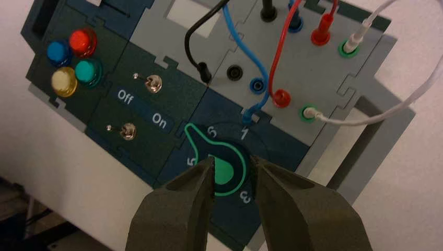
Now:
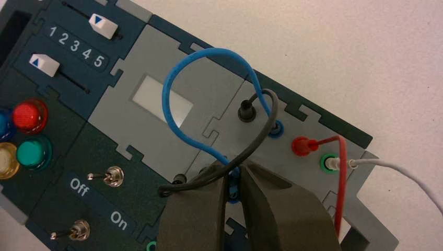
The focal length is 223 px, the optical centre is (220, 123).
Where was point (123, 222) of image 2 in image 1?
[163, 121]
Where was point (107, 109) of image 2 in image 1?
[145, 27]
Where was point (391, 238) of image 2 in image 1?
[409, 112]
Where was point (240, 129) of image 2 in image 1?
[263, 29]
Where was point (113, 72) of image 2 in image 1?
out of view
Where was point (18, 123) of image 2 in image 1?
[73, 48]
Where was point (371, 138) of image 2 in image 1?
[389, 21]
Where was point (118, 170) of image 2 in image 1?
[157, 78]
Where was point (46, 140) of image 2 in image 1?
[96, 60]
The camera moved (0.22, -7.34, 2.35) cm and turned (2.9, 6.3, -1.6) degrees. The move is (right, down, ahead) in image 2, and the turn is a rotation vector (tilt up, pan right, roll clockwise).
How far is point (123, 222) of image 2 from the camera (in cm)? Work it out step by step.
Match in image 1: (163, 121)
Lens distortion: small
Without the rotation = (163, 121) rotated by (-2.9, -6.3, 1.6) degrees = (136, 130)
Disparity in y = 130 - 222 = -92 px
Pixels from centre = 130 - 123 = 7 px
Depth = (focal length × move down - pixels from centre × move ahead) / disparity = (223 × (-7.34) - 7 × 2.35) / (-92) = (-1636.82 - 16.45) / (-92) = -1653.27 / (-92) = 18.0 cm
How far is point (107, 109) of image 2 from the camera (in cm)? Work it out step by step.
Match in image 1: (145, 27)
Lens distortion: small
Without the rotation = (145, 27) rotated by (-2.9, -6.3, 1.6) degrees = (121, 34)
Disparity in y = 34 - 109 = -75 px
Pixels from centre = 34 - 123 = -89 px
Depth = (focal length × move down - pixels from centre × move ahead) / disparity = (223 × (-7.34) - (-89) × 2.35) / (-75) = (-1636.82 - (-209.15)) / (-75) = -1427.67 / (-75) = 19.0 cm
